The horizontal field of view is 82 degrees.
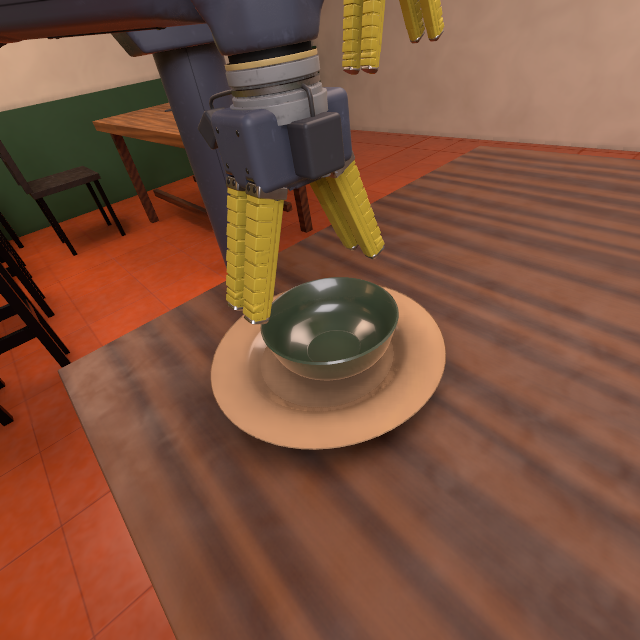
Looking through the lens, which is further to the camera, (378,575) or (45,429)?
(45,429)

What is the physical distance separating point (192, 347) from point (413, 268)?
332 millimetres

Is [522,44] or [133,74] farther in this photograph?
[133,74]

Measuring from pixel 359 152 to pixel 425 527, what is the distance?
13.171ft

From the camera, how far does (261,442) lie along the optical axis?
0.347 metres

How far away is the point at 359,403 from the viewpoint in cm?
34.9

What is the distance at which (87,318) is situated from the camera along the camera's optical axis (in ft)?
6.601

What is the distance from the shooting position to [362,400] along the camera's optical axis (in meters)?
0.354

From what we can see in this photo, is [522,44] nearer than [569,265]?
No

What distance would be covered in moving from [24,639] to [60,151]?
140.24 inches

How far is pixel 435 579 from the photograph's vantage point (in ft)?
0.803

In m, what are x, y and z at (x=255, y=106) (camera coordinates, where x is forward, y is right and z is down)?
(0.237, -0.042, -0.138)

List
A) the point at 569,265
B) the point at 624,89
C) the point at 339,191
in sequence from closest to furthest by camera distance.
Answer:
the point at 339,191, the point at 569,265, the point at 624,89

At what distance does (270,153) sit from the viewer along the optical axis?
244 millimetres

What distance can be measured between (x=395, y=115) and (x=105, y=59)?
286.3 cm

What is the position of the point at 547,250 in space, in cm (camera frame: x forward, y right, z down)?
(53.1, 33.0, -10.1)

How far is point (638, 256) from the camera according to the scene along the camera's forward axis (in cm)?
48.9

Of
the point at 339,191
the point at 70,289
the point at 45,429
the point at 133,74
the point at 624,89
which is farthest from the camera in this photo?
the point at 133,74

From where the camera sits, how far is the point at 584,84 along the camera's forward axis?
2.783 meters

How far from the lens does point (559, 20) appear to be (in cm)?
270.6

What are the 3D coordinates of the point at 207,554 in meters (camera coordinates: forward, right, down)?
(0.277, -0.085, 0.177)

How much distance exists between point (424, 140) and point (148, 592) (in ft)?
13.567

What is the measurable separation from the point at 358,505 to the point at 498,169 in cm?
79.2
